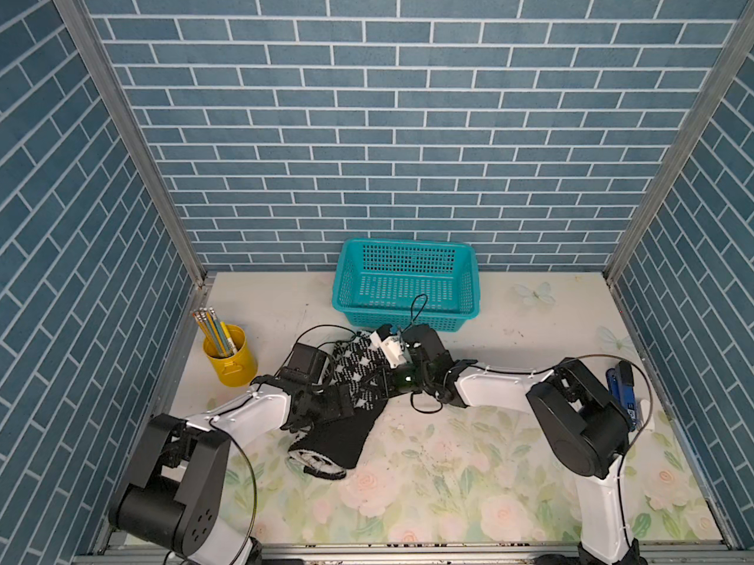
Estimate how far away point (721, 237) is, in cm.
86.4
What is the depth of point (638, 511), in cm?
83.6
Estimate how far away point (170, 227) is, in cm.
111.2
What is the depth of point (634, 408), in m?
0.933
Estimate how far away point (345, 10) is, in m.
0.771
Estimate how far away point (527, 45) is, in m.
0.814
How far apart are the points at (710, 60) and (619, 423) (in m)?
0.765
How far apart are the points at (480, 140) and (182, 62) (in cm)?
62.4
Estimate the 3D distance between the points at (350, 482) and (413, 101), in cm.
78.5
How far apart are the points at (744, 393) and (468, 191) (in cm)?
69.8
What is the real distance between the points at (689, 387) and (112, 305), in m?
1.246
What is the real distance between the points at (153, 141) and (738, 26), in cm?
117.7
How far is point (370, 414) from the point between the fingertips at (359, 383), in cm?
7.0
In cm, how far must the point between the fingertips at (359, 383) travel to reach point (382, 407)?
7.1
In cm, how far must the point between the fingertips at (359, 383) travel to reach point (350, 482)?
19.9
